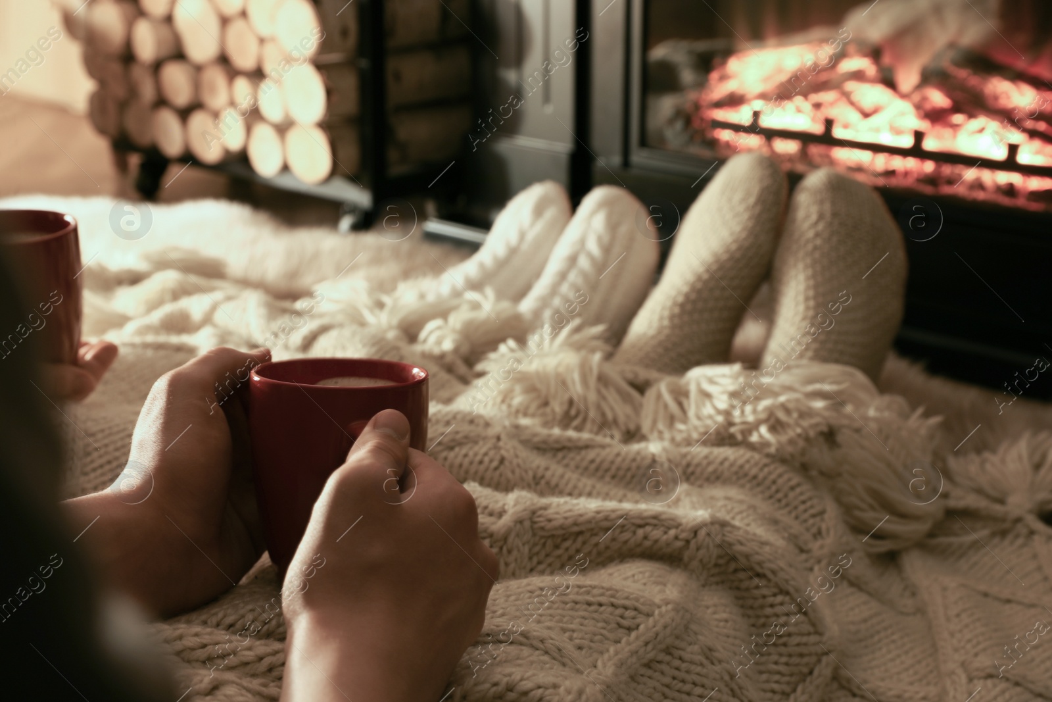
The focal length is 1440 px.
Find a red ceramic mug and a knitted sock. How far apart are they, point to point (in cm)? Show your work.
Red ceramic mug: pixel (318, 431), depth ≈ 67.8 cm
Knitted sock: pixel (711, 270), depth ≈ 127.7 cm
Offset in the image plane ≈ 28.4 cm
Depth offset = 127.7 - 67.8 = 59.9 cm
Total distance = √(offset in the image plane² + depth offset²) = √(28.4² + 59.9²) = 66.3 cm
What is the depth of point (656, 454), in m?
0.97
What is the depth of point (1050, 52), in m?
1.46
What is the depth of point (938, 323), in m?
1.59
